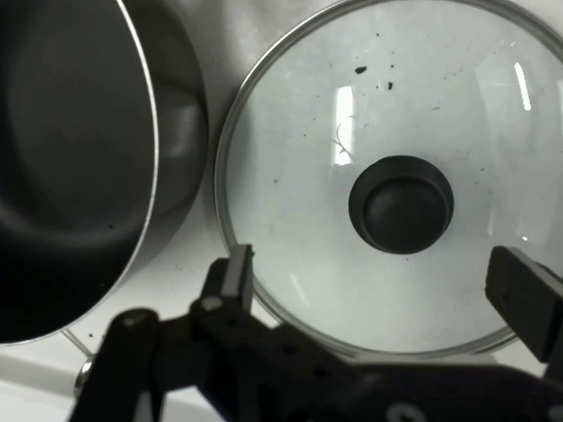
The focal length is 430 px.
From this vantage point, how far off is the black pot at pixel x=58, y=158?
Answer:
around 33.4 centimeters
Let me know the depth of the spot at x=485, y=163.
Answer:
around 27.4 centimeters
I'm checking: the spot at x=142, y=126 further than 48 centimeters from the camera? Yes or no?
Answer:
no
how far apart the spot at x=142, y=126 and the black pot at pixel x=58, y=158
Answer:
around 7.6 centimeters
